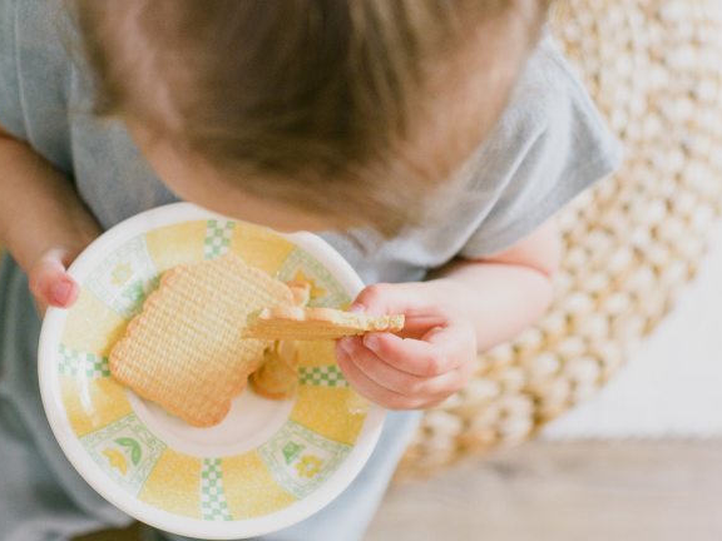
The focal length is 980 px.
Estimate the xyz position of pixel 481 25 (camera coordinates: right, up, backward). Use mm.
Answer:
(47, 94, -381)

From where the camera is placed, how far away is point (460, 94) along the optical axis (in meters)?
0.40

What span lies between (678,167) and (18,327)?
606mm

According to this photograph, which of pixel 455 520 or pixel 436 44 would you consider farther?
pixel 455 520

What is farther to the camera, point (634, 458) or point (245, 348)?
point (634, 458)

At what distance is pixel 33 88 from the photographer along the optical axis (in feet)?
2.08

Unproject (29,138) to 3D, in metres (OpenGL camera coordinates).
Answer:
(-0.24, 0.09, -0.69)

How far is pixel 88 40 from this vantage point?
17.1 inches

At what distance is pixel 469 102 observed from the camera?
1.33ft

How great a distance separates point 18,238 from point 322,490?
284mm

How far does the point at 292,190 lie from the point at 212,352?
242 millimetres

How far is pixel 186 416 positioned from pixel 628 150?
0.52 metres

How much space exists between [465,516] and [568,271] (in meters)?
0.32

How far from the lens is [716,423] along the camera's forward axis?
3.69 feet

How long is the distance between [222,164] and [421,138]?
0.08 meters

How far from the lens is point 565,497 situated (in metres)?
1.08

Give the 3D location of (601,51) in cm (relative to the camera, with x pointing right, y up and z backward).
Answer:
(22, 20, -93)

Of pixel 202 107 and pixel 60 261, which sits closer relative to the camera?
pixel 202 107

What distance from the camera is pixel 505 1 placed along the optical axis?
39 centimetres

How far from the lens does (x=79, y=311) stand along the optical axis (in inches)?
23.6

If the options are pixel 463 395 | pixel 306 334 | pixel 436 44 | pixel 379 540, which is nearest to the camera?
pixel 436 44

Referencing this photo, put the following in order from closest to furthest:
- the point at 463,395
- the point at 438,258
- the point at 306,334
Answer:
the point at 306,334 < the point at 438,258 < the point at 463,395

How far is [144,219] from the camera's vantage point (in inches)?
24.4
